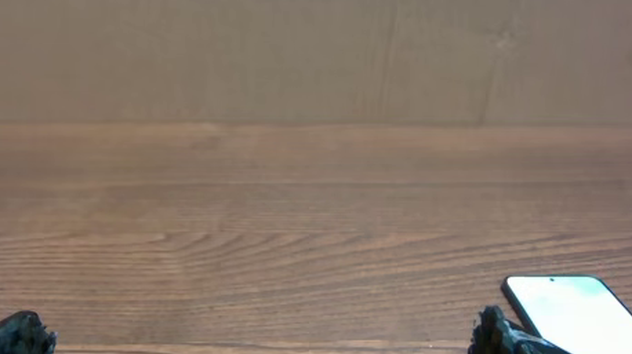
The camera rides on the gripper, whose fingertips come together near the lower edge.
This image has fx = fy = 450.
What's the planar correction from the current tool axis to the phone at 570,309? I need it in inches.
It's 8.7 in to the right and 6.1 in down.

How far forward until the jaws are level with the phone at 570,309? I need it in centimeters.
Roughly 17.7 cm ahead of the tips.

